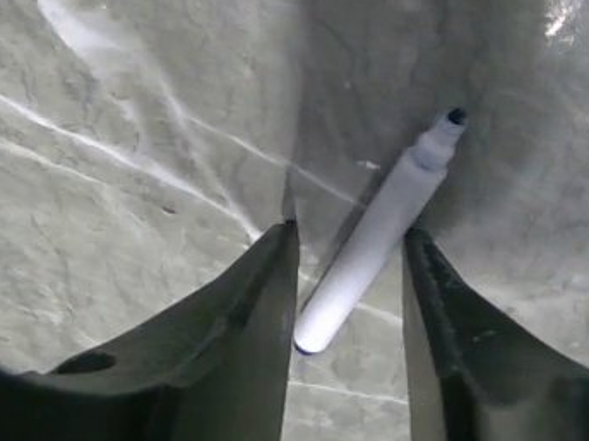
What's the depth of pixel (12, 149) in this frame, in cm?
15.4 centimetres
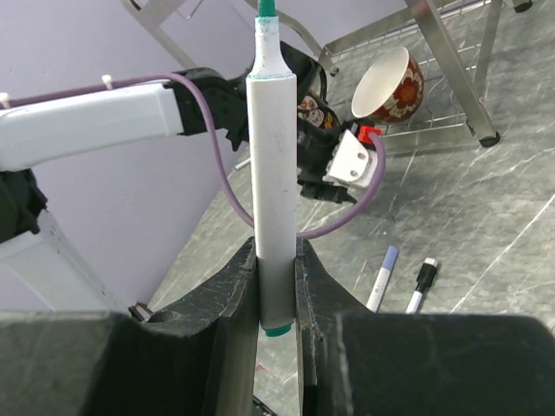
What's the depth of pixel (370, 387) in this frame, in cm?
3.0 centimetres
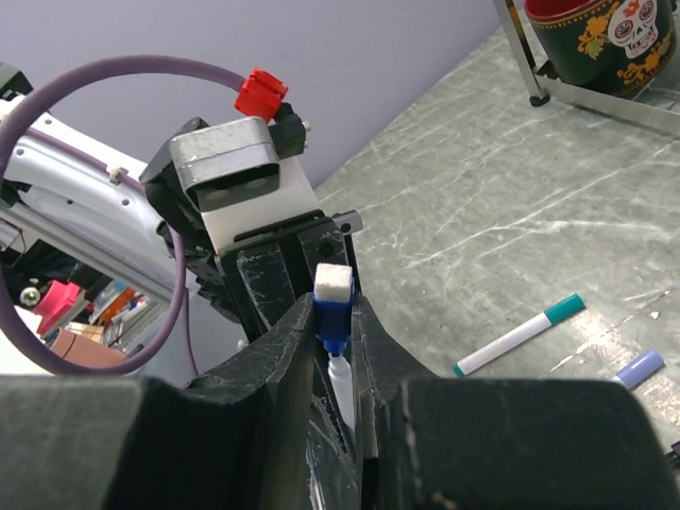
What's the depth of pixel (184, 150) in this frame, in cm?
16.9 centimetres
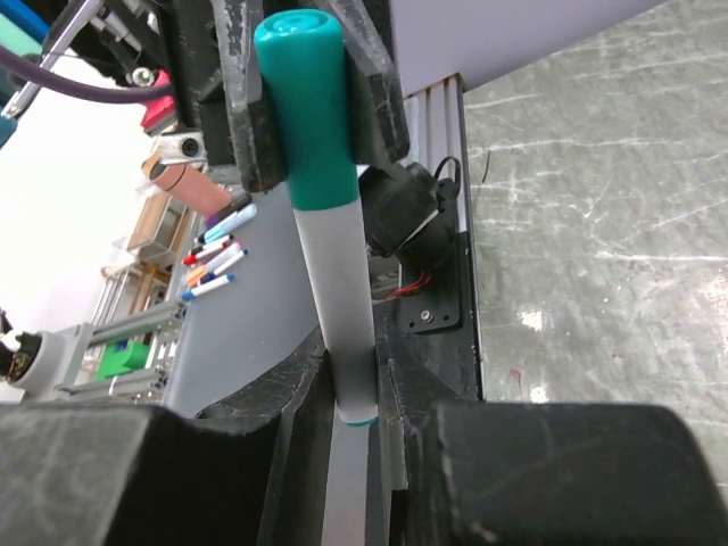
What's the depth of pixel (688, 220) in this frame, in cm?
38.7 centimetres
